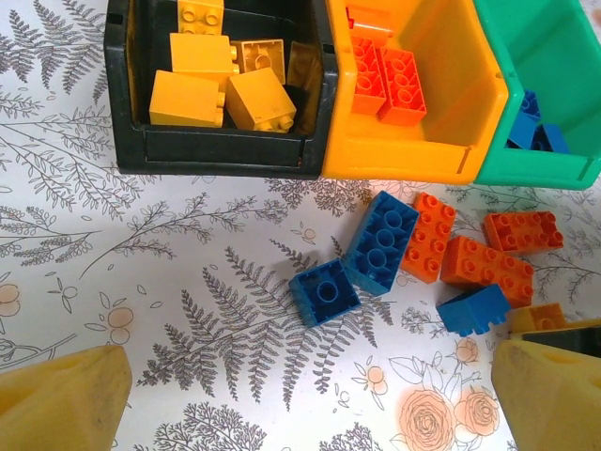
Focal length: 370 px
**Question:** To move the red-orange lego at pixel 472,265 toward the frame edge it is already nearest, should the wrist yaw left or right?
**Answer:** left

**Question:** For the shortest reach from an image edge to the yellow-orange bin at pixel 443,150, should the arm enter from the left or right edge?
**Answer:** right

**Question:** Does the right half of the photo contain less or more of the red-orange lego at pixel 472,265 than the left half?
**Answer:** more

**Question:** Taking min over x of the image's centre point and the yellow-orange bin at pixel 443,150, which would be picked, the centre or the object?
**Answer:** the centre

